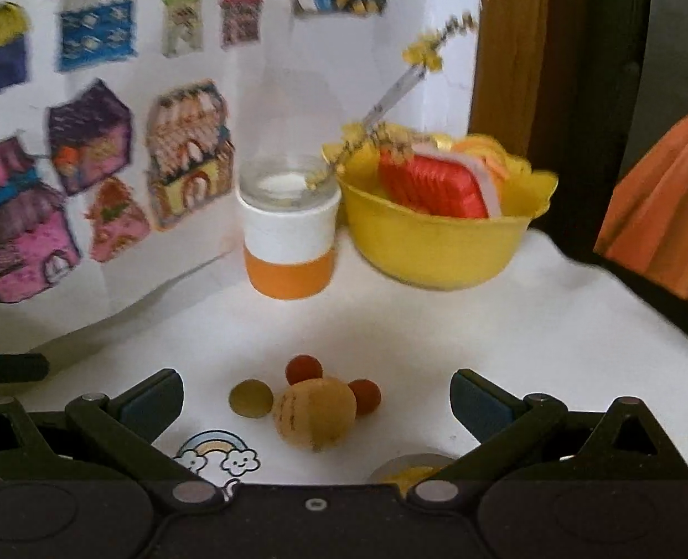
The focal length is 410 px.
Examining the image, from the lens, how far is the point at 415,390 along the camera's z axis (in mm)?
290

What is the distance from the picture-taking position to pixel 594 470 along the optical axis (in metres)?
0.055

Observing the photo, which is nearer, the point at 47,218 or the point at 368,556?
the point at 368,556

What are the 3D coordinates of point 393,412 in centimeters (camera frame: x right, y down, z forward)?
(3.5, 9.1, 27.5)

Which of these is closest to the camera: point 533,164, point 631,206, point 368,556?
point 368,556

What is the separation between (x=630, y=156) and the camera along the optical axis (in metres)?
0.504

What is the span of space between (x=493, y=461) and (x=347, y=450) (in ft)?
0.662

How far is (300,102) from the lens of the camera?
1.143 feet

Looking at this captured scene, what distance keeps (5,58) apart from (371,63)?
0.340m

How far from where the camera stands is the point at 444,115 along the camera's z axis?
1.565 ft

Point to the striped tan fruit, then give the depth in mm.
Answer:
[315,415], 222 mm

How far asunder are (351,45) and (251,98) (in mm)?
126

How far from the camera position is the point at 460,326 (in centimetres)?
34.5

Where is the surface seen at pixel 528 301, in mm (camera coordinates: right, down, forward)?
(179, 21, 373)

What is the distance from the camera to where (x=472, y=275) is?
355mm

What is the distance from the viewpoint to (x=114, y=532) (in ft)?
0.133

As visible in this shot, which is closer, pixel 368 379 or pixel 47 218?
pixel 47 218

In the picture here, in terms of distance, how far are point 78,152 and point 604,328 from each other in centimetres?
45.7
